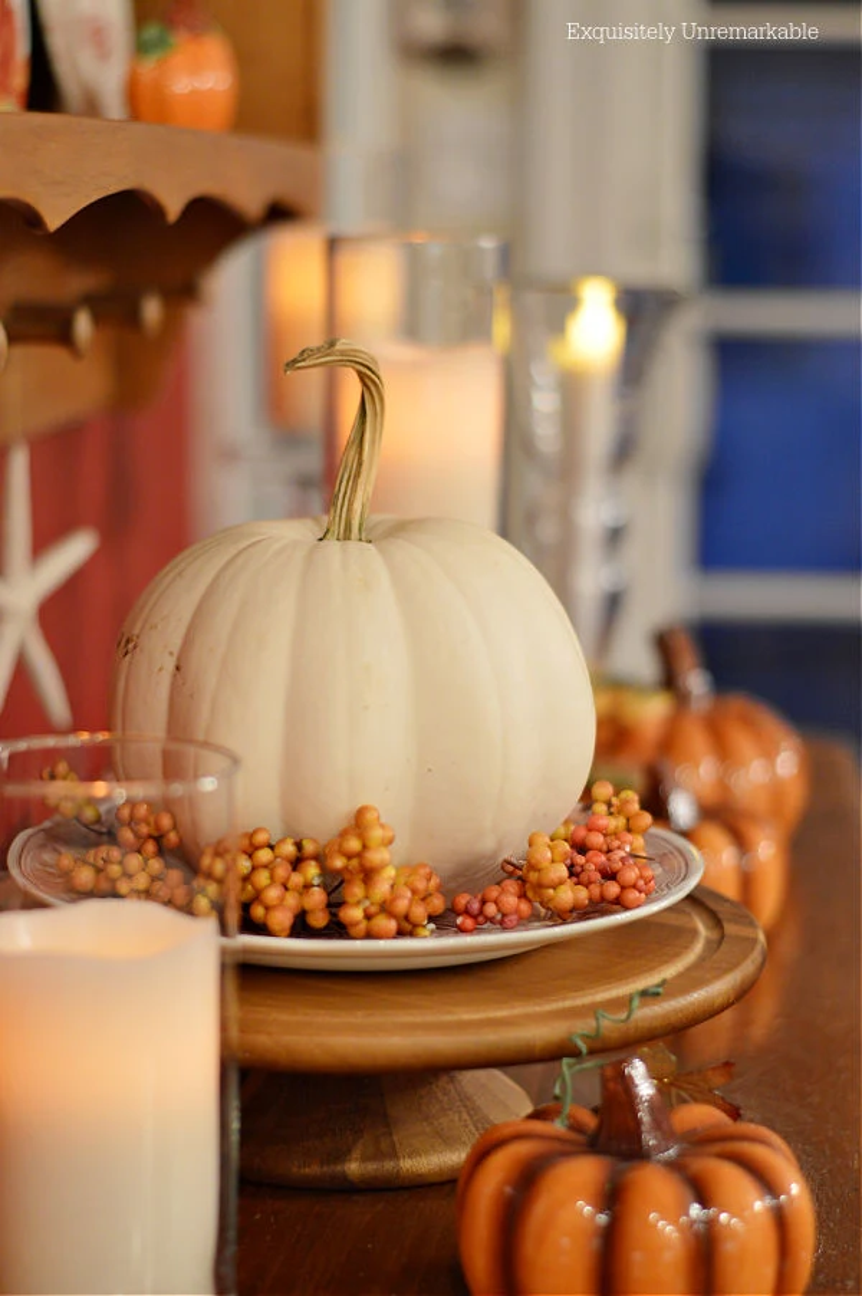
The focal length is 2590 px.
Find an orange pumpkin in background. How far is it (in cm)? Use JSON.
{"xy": [703, 739], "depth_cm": 150.9}
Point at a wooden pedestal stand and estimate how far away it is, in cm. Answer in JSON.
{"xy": [451, 1042], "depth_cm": 97.1}
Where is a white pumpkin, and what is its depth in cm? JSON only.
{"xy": [369, 670], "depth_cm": 103.5}
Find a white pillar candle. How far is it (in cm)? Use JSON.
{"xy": [437, 431], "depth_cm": 148.6}
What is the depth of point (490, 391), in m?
1.506
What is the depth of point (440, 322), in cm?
149.3
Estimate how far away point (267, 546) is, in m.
1.061
